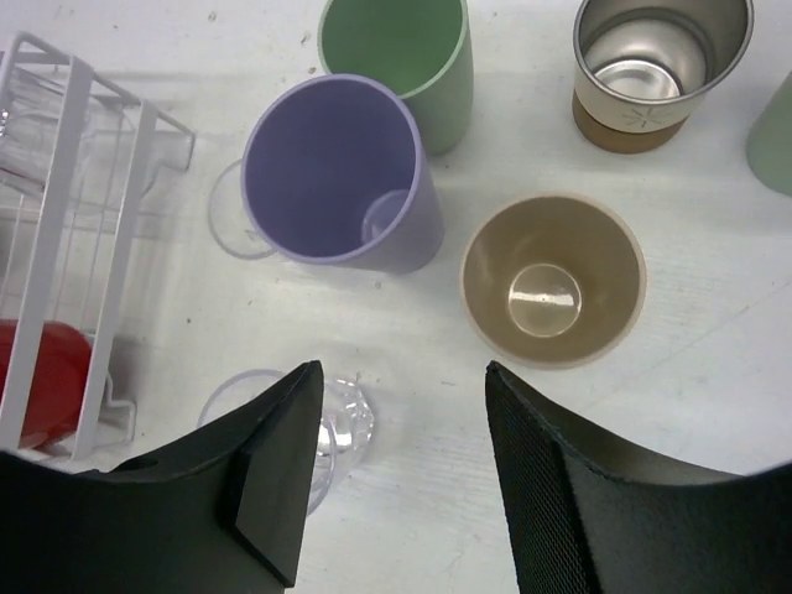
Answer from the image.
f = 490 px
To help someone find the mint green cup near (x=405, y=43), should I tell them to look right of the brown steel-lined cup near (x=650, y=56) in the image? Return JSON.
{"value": "no"}
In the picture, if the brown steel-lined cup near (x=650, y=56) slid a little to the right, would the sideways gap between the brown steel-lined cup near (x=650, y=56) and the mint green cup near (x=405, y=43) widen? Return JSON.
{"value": "yes"}
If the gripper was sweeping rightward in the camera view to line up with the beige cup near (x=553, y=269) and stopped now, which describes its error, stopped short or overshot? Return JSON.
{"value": "stopped short"}
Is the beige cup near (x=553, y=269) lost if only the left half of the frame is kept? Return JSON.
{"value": "yes"}
